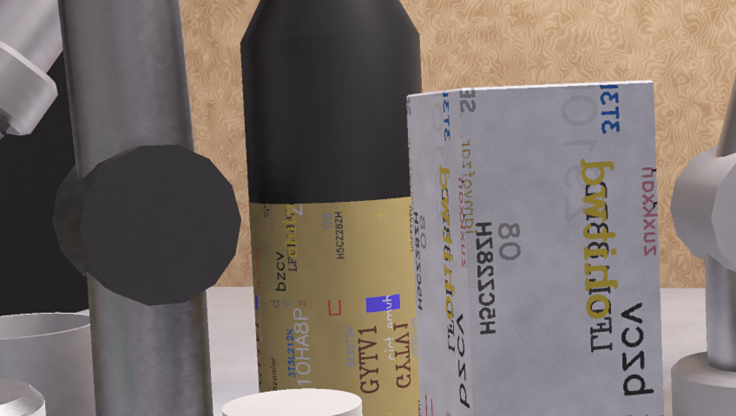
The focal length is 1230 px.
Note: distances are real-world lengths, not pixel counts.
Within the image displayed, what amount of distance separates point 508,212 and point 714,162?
1.144 ft

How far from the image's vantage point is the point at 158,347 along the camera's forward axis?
0.542 m

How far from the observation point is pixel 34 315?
0.694m

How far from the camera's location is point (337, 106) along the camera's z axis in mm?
561

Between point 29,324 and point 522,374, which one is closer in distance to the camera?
point 522,374

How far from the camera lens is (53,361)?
62.2 cm

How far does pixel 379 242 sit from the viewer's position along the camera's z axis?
570mm

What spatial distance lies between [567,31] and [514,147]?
938 mm

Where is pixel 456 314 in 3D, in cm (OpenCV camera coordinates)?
(3.1, 3.7, 42.9)

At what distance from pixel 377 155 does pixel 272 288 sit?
3.17 inches

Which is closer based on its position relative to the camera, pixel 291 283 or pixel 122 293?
pixel 122 293

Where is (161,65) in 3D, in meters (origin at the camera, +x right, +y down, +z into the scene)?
(-0.091, -0.062, 0.538)

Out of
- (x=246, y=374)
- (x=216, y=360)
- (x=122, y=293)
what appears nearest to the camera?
(x=122, y=293)

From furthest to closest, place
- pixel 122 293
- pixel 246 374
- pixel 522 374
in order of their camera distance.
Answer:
pixel 246 374, pixel 122 293, pixel 522 374

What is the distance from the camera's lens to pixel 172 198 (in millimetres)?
529

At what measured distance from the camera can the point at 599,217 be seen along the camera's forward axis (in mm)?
422

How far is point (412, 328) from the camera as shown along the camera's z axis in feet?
1.914

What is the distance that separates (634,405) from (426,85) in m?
0.975

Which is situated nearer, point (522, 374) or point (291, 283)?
point (522, 374)

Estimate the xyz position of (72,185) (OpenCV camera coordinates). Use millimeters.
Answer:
(-133, -10, 555)

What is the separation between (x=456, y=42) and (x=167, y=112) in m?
0.857

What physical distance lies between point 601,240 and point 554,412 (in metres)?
0.061

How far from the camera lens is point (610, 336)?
1.397ft
